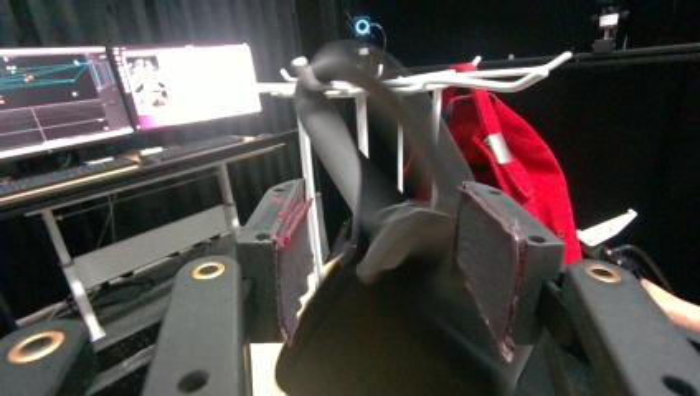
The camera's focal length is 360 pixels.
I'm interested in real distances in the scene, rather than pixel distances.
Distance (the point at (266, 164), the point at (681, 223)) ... 2.26 meters
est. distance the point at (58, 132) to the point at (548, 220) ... 1.65 meters
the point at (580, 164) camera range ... 1.23 meters
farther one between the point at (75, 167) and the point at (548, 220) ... The point at (75, 167)
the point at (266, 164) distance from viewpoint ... 2.62 meters
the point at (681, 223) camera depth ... 1.10 meters
